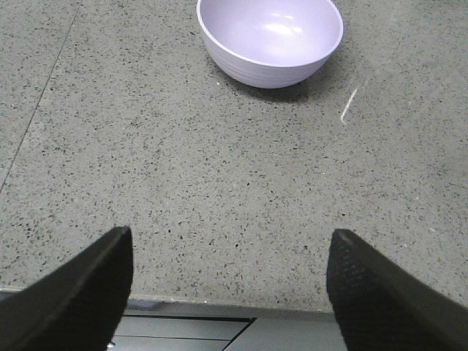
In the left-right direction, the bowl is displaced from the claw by 4.1 centimeters right.
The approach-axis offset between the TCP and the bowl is 30.1 centimeters.
